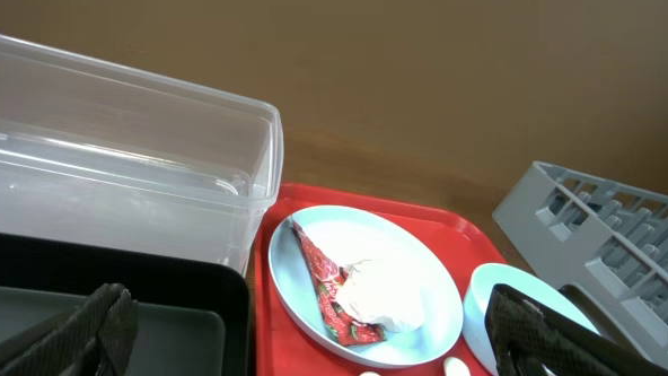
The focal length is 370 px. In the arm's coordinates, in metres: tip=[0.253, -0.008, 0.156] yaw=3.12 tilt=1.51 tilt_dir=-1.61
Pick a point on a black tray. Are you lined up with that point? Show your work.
Black tray: at (22, 278)
Spot straight below the gripper: below the picture
Offset right in the picture: about -0.157 m
Offset up in the picture: about 0.114 m
Picture right, in the arm's axes = (cos(yaw), sin(yaw)) = (cos(3.12), sin(3.12)) = (-1.000, 0.022)
Picture up, in the arm's axes = (-sin(yaw), cos(yaw)) = (-0.022, -1.000)
Move = offset right * picture right + offset up * picture up = -0.157 * (-1.000, 0.022) + 0.114 * (-0.022, -1.000) = (0.154, -0.117) m
New position = tip + move = (0.253, -0.008) + (0.154, -0.117) = (0.407, -0.125) m
Distance to move = sqrt(0.154^2 + (-0.117)^2) = 0.193 m
Lined up (within 0.02 m)? 0.193 >= 0.02, so no
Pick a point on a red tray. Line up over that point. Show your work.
Red tray: at (290, 355)
Spot straight below the gripper: below the picture
Offset right in the picture: about 0.037 m
Offset up in the picture: about 0.101 m
Picture right, in the arm's axes = (cos(yaw), sin(yaw)) = (cos(3.12), sin(3.12)) = (-1.000, 0.022)
Picture up, in the arm's axes = (-sin(yaw), cos(yaw)) = (-0.022, -1.000)
Move = offset right * picture right + offset up * picture up = 0.037 * (-1.000, 0.022) + 0.101 * (-0.022, -1.000) = (-0.039, -0.100) m
New position = tip + move = (0.253, -0.008) + (-0.039, -0.100) = (0.214, -0.108) m
Distance to move = sqrt((-0.039)^2 + (-0.100)^2) = 0.107 m
Already lined up (within 0.02 m)? 0.107 >= 0.02, so no
